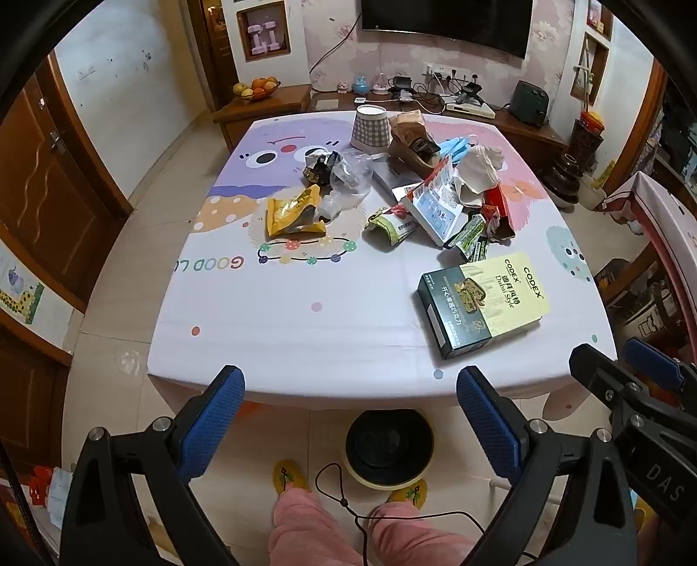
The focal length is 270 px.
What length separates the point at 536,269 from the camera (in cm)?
31.1

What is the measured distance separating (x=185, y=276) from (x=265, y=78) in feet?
5.23

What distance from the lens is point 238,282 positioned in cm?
32.0

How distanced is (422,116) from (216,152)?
2.05 m

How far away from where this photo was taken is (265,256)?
33.8 centimetres

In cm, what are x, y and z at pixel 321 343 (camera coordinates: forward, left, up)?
(27.8, 2.7, -5.2)

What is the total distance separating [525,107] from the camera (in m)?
1.14

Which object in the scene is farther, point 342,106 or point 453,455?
point 342,106

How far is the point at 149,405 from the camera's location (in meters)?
0.83

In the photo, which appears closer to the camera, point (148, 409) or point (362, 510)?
point (362, 510)

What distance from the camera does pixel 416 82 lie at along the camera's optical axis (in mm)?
1306

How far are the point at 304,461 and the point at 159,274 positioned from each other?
115.4 cm

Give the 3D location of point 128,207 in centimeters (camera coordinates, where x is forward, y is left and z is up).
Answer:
(144.5, 166.0, 66.0)

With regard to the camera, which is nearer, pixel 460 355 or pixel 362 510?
pixel 460 355

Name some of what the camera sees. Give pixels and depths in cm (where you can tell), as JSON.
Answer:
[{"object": "checked paper cup", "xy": [370, 126], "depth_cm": 39.9}, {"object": "clear plastic bottle", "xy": [349, 176]}, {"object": "black-lined bin", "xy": [388, 444], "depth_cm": 74.3}, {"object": "table", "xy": [305, 314], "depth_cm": 29.5}, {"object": "crumpled yellow wrapper", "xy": [294, 213], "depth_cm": 34.7}]

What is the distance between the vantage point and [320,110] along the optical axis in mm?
1238

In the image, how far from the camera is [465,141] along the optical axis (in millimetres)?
417

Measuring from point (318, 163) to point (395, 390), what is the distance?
0.32 metres
